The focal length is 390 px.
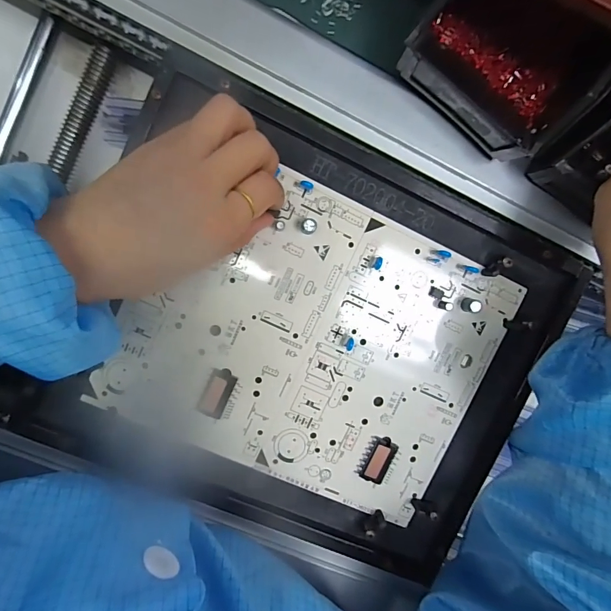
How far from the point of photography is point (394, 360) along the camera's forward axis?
0.290 metres

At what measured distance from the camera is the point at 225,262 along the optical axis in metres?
0.270

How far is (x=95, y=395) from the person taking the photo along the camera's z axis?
0.897 feet

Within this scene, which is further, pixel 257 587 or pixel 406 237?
pixel 406 237

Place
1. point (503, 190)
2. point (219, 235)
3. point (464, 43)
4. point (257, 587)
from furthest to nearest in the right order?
point (503, 190) → point (464, 43) → point (257, 587) → point (219, 235)

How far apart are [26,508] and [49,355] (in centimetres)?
8.6

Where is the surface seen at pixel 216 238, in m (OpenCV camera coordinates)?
(-0.045, -0.034, 0.197)

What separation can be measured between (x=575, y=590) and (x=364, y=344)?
0.183 meters

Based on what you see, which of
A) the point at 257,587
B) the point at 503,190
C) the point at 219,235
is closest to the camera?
the point at 219,235

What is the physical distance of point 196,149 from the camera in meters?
0.194

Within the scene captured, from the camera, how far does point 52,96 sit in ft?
1.147

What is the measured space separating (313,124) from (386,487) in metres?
0.273

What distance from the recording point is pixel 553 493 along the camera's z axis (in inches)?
9.40

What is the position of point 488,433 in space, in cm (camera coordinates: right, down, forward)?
(14.1, 9.9, 30.1)

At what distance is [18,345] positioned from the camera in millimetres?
162

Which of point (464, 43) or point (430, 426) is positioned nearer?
point (464, 43)

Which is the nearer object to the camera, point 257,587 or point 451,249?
point 257,587

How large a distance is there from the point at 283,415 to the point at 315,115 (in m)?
0.213

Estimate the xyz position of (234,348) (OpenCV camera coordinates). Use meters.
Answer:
(-0.051, 0.031, 0.278)

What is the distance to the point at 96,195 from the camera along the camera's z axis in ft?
0.636

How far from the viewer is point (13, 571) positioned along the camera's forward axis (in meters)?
0.172

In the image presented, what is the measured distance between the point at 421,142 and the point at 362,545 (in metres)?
0.301

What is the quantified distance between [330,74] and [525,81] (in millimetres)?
129
